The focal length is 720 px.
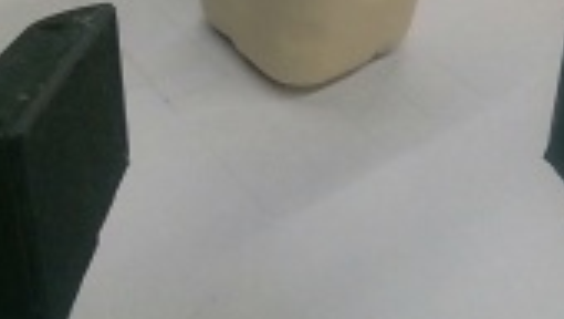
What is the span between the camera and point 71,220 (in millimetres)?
89

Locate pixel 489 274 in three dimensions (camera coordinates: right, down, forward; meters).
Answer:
(0.074, 0.041, 0.259)

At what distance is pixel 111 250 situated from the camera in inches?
9.94

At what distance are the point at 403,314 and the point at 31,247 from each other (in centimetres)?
18.4

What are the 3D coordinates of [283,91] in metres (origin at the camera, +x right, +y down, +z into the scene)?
(0.001, -0.030, 0.314)

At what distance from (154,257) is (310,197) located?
0.06m

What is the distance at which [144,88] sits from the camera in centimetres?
30.8

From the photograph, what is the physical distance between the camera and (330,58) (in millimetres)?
297

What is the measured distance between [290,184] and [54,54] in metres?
0.19

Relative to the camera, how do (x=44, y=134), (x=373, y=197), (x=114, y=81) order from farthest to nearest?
(x=373, y=197) > (x=114, y=81) > (x=44, y=134)

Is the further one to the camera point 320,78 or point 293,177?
point 320,78

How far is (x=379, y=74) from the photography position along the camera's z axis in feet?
1.07

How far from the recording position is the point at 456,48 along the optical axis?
0.34m

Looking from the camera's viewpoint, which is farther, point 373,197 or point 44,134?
point 373,197

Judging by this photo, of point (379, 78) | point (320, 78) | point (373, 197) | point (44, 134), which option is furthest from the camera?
point (379, 78)

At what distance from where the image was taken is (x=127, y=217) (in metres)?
0.26

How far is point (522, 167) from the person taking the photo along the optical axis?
0.29m

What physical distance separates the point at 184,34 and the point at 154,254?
12.1cm

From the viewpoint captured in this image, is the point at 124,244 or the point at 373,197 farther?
the point at 373,197

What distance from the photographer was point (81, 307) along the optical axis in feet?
0.78

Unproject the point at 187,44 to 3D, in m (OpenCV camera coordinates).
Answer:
(-0.043, -0.053, 0.329)

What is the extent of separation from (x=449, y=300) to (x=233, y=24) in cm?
14.5
